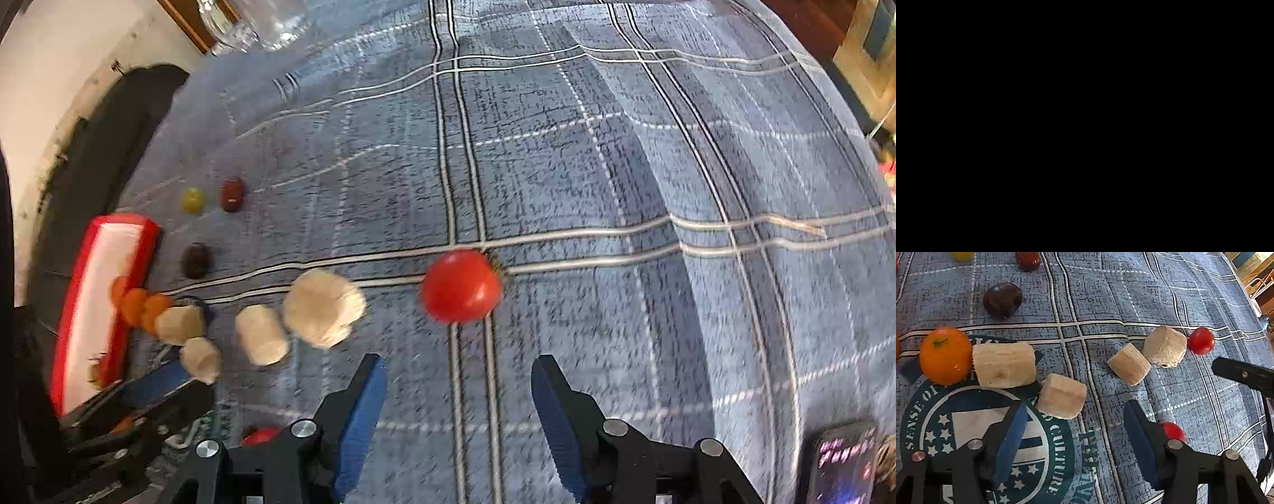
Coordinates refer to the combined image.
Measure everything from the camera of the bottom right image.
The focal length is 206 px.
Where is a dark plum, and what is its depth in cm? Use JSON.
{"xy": [1003, 299], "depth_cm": 13.6}
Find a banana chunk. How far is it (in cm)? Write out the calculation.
Position in the image: (1062, 396)
Opposite edges: (1040, 391), (1084, 403)
Size in pixels = √((1084 − 1040)² + (403 − 391)²) = 46 px
Real size ≈ 2.7 cm
Depth = focal length × real size / size in pixels = 206 × 2.7 / 46 = 12.1 cm
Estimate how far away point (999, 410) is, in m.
0.121
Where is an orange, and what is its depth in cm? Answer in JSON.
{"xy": [945, 354], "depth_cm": 9.8}
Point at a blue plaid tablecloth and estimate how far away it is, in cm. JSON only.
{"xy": [1118, 282], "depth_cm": 21.4}
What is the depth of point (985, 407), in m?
0.119
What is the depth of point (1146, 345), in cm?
18.0
